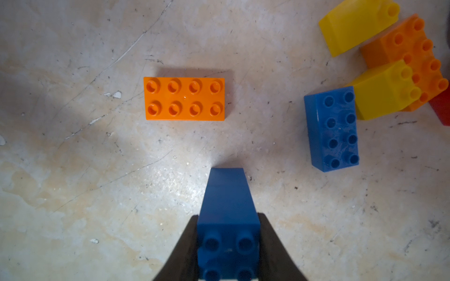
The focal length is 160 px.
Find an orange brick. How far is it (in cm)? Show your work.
Position in the image: (178, 98)
Opposite edges: (144, 98), (224, 99)
Size in pixels = √((224 - 144)² + (99 - 98)²) = 80 px
Actual size ≈ 6.3 cm
Depth = focal length × actual size / size in pixels = 160 × 6.3 / 80 = 12.6 cm
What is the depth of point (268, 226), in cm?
8.1
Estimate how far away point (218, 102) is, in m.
0.13
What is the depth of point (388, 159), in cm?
15.7
